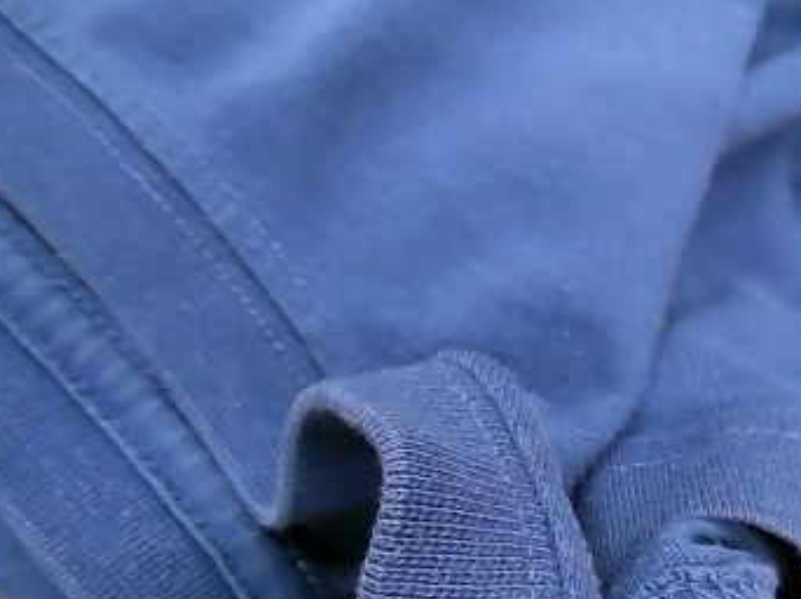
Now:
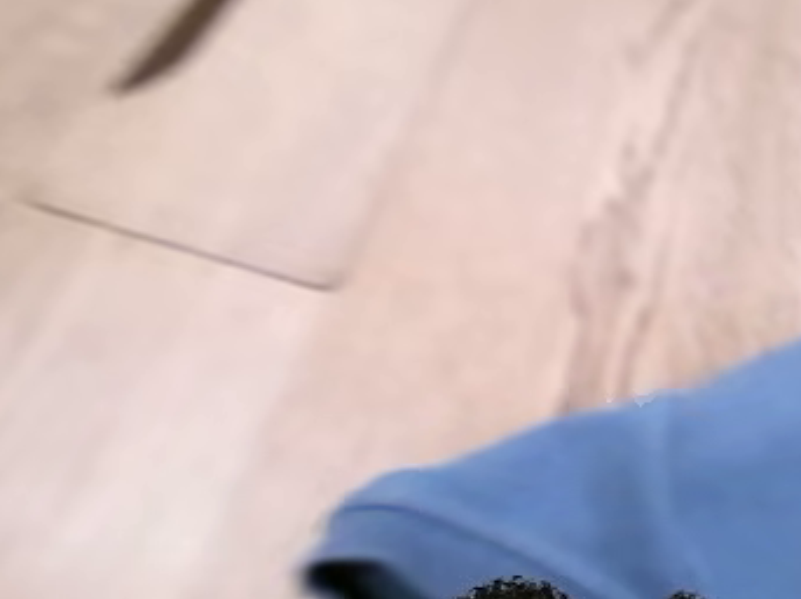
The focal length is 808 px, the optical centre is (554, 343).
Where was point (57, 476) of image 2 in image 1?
out of view
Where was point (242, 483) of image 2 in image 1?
out of view
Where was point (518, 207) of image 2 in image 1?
out of view
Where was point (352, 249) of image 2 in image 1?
out of view
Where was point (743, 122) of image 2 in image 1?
out of view
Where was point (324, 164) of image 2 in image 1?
out of view
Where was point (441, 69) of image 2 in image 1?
out of view
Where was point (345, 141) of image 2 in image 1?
out of view
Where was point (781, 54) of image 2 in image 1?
out of view
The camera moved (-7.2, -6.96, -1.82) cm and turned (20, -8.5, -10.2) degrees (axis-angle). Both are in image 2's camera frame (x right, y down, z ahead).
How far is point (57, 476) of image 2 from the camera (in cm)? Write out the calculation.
Same point in image 1: out of view, so can't triangulate
Depth ≈ 17.5 cm
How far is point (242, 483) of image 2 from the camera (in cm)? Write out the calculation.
Same point in image 1: out of view, so can't triangulate
Depth ≈ 18.4 cm
